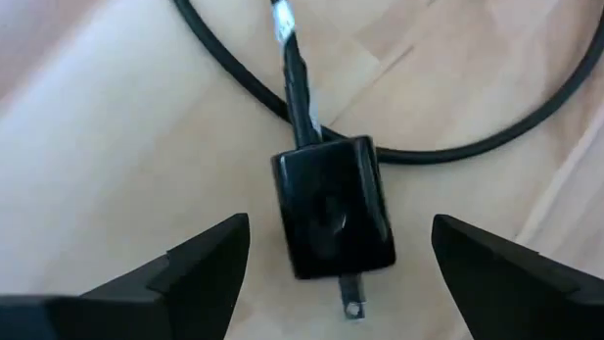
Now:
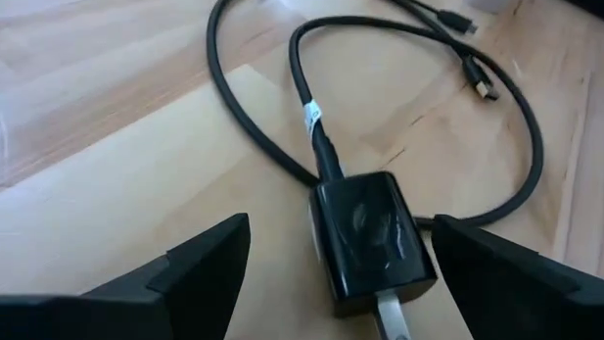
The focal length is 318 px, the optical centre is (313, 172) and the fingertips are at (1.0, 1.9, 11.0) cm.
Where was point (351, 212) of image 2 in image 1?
[313, 192]
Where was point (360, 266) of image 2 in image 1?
[316, 253]
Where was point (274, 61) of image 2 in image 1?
out of view
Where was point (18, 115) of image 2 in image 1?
out of view
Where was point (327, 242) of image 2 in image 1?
[288, 225]
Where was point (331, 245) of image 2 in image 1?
[291, 228]
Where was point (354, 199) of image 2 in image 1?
[316, 177]
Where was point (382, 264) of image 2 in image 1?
[337, 252]
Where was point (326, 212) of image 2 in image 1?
[286, 191]
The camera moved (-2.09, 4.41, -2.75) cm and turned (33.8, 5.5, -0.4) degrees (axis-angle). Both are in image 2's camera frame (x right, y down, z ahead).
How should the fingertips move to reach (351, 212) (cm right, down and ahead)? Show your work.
In image 1: (313, 192)
Lens distortion: small
With the camera's turn undone = (313, 192) rotated by (-33.8, -5.5, 0.4) degrees = (276, 416)
Parallax in y = 416 - 212 = 204 px
Pixels from centre = 416 - 172 = 244 px
Depth = (focal length · move down - pixels from centre · move ahead) / parallax = (318 · 4.41 - 244 · (-2.75)) / 204 = (1402.38 - (-671)) / 204 = 2073.38 / 204 = 10.2 cm
Right of the camera = (x - centre x) · depth / focal length = (351 - 313) · 10.2 / 318 = 1.2 cm
Down from the camera = (y - centre y) · depth / focal length = (212 - 172) · 10.2 / 318 = 1.3 cm
From the fingertips = (right, down, depth) - fingertips = (1.2, 1.3, 10.2) - (1.0, 1.9, 11.0) = (0.2, -0.6, -0.8) cm
Between the fingers? yes
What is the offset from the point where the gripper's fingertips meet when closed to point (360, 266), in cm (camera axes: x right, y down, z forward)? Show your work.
In image 1: (316, 253)
Lens distortion: small
With the camera's turn undone = (316, 253) rotated by (-33.8, -5.5, 0.4) degrees = (277, 528)
Parallax in y = 528 - 266 = 262 px
Pixels from centre = 528 - 172 = 356 px
Depth = (focal length · move down - pixels from centre · move ahead) / parallax = (318 · 4.41 - 356 · (-2.75)) / 262 = (1402.38 - (-979)) / 262 = 2381.38 / 262 = 9.1 cm
Right of the camera = (x - centre x) · depth / focal length = (360 - 313) · 9.1 / 318 = 1.3 cm
Down from the camera = (y - centre y) · depth / focal length = (266 - 172) · 9.1 / 318 = 2.7 cm
From the fingertips = (right, down, depth) - fingertips = (1.3, 2.7, 9.1) - (1.0, 1.9, 11.0) = (0.3, 0.8, -1.9) cm
Between the fingers? yes
